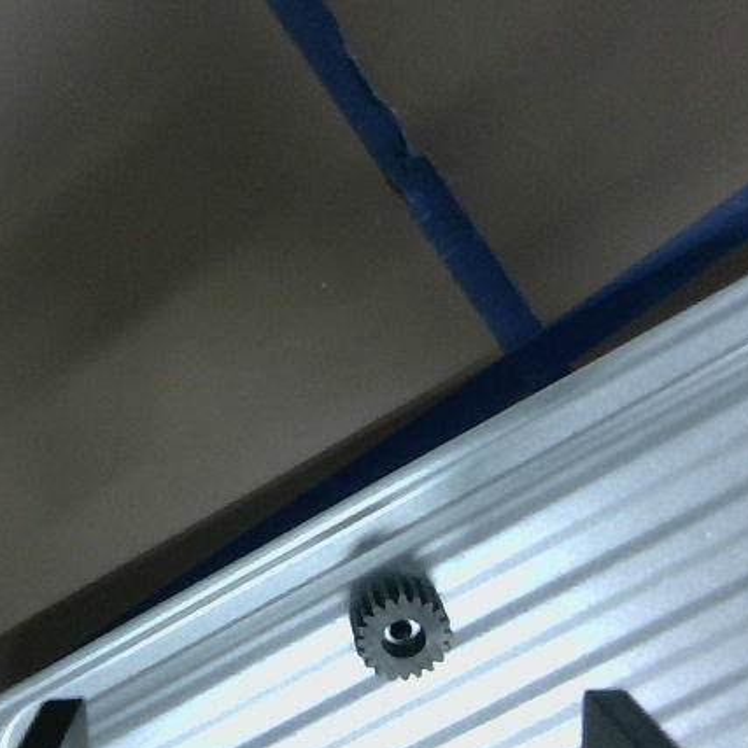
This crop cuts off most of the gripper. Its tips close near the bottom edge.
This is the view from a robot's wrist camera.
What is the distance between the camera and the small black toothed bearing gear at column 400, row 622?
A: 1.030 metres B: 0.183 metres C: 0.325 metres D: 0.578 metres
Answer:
B: 0.183 metres
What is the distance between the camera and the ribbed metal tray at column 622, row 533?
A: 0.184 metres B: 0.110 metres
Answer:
A: 0.184 metres
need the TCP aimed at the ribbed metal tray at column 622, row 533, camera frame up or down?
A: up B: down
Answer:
A: up
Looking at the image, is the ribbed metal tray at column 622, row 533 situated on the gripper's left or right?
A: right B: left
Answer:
A: right
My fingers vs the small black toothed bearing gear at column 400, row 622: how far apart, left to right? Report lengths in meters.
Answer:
right by 0.017 metres
